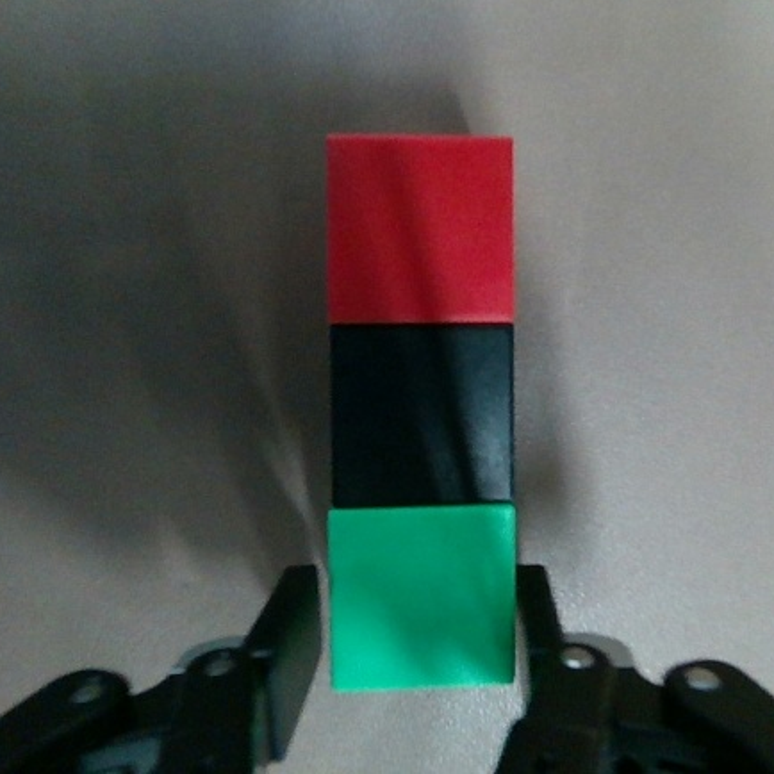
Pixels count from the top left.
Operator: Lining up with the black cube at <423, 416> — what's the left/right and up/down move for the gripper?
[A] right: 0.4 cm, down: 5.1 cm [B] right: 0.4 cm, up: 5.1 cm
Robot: B
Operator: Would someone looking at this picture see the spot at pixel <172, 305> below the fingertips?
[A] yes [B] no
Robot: B
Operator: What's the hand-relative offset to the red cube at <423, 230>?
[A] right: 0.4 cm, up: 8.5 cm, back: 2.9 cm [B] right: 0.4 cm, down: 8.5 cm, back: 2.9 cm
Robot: A
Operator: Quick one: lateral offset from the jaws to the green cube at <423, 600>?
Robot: Right: 0.4 cm.
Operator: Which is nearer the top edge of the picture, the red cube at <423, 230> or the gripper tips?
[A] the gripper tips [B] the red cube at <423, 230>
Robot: B
